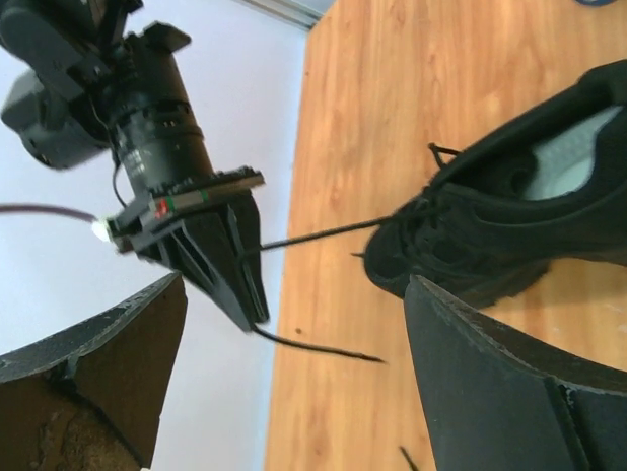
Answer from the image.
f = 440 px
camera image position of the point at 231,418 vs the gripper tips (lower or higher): lower
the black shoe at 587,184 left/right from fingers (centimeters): right 12.5
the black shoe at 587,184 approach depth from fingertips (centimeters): 5.3
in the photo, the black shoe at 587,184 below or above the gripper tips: above
